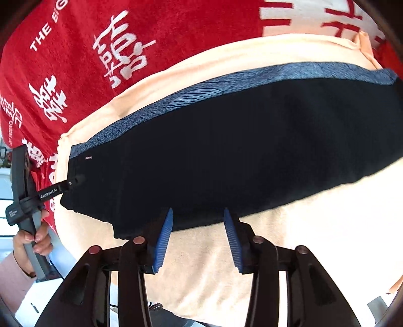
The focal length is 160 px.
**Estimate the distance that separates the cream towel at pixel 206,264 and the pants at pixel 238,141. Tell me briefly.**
approx 0.145 m

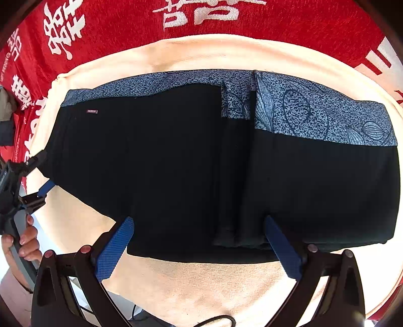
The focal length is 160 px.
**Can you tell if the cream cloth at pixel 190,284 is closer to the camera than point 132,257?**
yes

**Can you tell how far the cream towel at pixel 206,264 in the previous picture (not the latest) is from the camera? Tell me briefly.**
Maybe 0.159 m.

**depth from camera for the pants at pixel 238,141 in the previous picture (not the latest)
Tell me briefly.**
Maybe 0.154 m.

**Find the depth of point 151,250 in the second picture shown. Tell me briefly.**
Close to 0.143 m.

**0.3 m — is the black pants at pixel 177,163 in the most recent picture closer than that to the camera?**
yes

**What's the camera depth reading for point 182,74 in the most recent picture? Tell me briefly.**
Estimated at 0.165 m.

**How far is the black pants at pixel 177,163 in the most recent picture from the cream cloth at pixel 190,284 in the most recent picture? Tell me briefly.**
Around 0.135 m.

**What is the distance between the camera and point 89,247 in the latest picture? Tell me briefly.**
0.067 m, roughly.

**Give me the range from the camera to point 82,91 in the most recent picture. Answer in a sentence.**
I'd estimate 0.225 m.

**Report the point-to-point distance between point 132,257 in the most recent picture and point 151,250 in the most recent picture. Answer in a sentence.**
It's about 0.051 m.

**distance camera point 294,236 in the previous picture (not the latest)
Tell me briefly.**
Roughly 0.128 m.

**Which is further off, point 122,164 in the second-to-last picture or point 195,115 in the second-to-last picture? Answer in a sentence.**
It's point 122,164 in the second-to-last picture.

